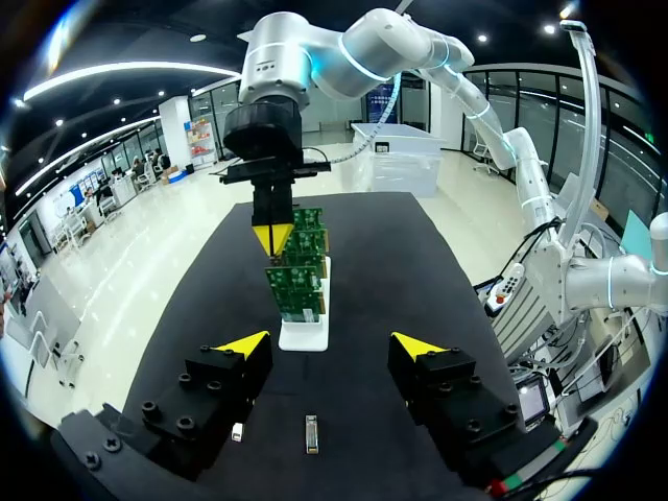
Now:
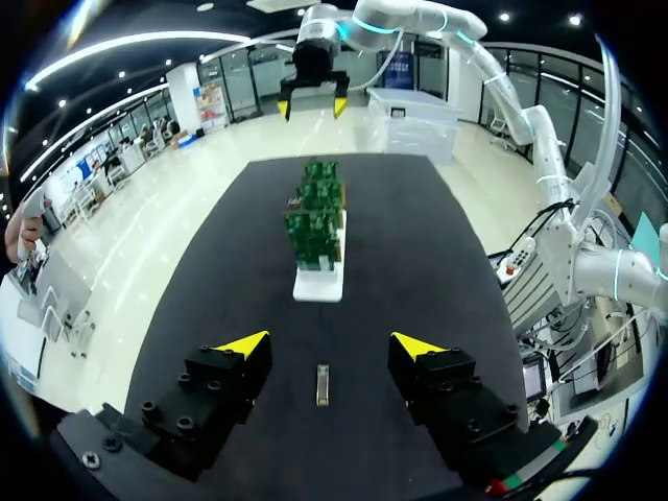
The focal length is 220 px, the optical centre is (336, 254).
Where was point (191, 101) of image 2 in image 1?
[182, 136]
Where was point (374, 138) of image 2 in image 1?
[359, 174]
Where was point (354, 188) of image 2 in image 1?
[338, 231]
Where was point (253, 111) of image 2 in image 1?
hidden
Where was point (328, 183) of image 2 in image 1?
[310, 233]
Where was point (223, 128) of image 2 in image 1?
[213, 165]
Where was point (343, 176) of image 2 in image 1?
[327, 222]
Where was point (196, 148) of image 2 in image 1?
[186, 184]
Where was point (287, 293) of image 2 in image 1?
[273, 343]
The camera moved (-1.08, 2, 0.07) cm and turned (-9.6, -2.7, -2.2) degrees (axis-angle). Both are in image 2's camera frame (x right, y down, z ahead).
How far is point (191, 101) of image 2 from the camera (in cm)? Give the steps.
Same point in image 1: (182, 136)
Lens distortion: too large to triangulate
Depth by eye ≈ 370.9 cm
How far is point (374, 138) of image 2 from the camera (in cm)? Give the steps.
Same point in image 1: (359, 174)
Lens distortion: too large to triangulate
Depth by eye ≈ 245.1 cm
